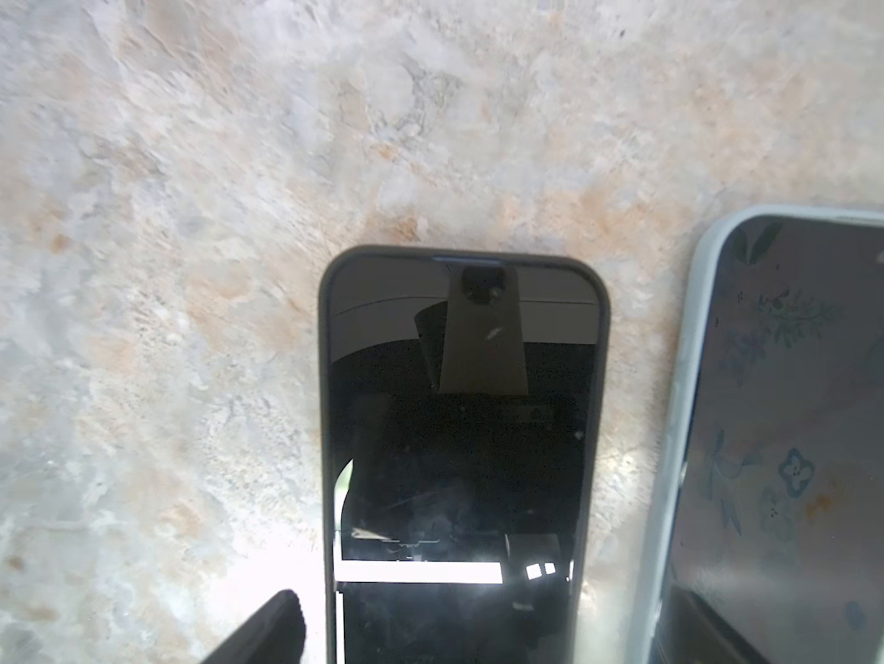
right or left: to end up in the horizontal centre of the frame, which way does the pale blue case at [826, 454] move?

left

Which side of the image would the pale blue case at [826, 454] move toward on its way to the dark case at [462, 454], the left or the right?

left

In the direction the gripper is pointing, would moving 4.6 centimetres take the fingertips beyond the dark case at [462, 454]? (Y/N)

Y

